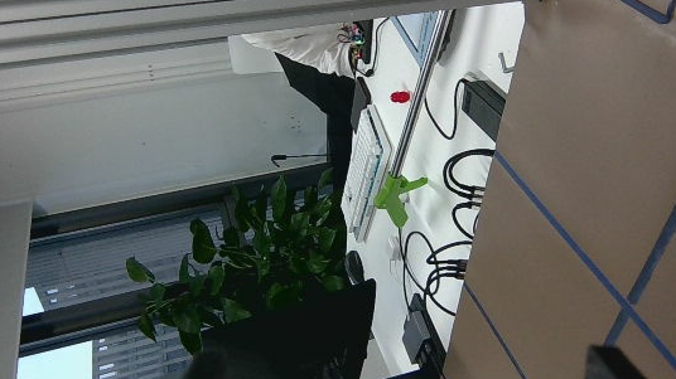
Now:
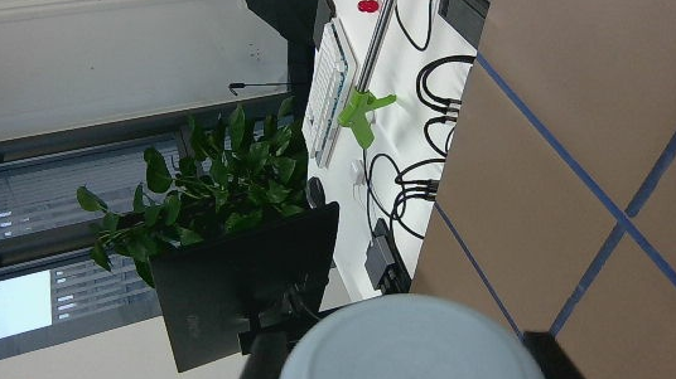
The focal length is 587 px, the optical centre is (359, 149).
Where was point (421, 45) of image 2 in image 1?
[449, 135]
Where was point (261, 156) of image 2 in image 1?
[302, 227]
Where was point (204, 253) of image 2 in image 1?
[251, 329]
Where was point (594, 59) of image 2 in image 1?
[592, 164]
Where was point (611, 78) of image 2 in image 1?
[606, 181]
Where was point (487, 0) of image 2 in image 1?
[503, 99]
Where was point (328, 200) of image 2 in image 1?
[366, 275]
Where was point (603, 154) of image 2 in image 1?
[605, 246]
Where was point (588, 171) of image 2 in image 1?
[594, 261]
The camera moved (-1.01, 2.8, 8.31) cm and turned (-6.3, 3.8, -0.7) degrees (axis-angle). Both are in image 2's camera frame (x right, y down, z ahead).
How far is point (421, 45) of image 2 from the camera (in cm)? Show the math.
In image 1: (449, 135)
Lens distortion: small
With the camera's turn undone = (449, 135) rotated by (6.3, -3.8, 0.7) degrees = (411, 71)
Shift in y = 71 − 45 = 26 px
Pixels from centre = 71 − 149 = -78 px
Depth = (focal length × move down − pixels from centre × move ahead) ÷ shift = (587 × 2.8 − (-78) × 8.31) ÷ 26 = (1643.6 − (-648.18)) ÷ 26 = 2291.78 ÷ 26 = 88.1 cm
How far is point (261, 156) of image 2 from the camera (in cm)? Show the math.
In image 1: (302, 227)
Lens distortion: small
With the camera's turn undone = (302, 227) rotated by (6.3, -3.8, 0.7) degrees = (262, 161)
Shift in y = 161 − 156 = 5 px, too small to triangulate
Depth by eye ≈ 296.4 cm
